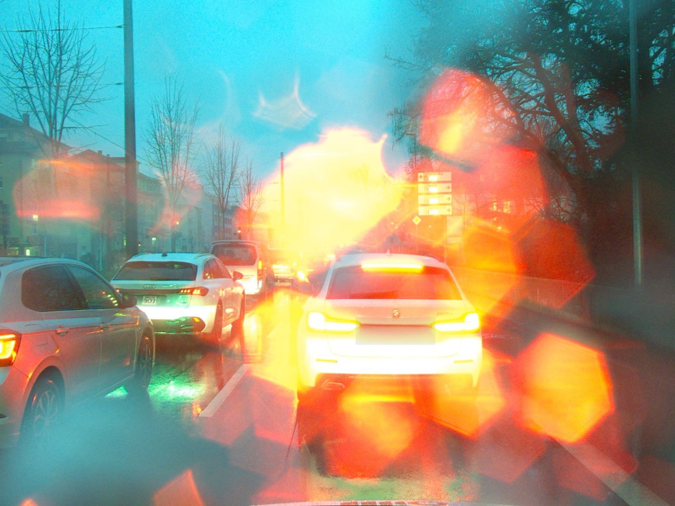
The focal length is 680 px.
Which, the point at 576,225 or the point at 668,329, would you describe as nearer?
the point at 668,329

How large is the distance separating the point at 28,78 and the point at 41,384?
36.5 ft

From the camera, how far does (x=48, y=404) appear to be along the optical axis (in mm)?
4847

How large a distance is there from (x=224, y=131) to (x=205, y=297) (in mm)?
24947

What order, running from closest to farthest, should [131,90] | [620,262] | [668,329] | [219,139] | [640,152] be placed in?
[668,329] → [640,152] → [620,262] → [131,90] → [219,139]

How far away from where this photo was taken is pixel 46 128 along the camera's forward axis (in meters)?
14.1

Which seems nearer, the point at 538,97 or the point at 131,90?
the point at 131,90

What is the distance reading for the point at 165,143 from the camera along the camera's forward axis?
78.5 feet

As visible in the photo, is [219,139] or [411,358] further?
[219,139]

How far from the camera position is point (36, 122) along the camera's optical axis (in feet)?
45.6

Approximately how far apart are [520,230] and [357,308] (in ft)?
60.6

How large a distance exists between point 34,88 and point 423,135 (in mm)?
18681

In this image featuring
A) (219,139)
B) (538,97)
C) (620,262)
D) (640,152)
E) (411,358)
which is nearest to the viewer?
(411,358)

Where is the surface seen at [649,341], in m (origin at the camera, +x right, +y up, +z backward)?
(4.81, -1.30, -10.35)

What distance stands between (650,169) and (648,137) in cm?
89

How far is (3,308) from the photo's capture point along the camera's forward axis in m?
4.60

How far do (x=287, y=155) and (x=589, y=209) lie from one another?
154 feet

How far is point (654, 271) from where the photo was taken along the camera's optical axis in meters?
13.9

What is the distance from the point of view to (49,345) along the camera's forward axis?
4.86 metres

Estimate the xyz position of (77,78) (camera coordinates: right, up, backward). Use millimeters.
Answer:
(-5511, 3532, -14628)

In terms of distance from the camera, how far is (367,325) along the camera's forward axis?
612 centimetres

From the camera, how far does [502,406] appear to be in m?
5.93

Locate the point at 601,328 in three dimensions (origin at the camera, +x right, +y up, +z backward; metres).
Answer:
(4.83, -1.31, -12.32)
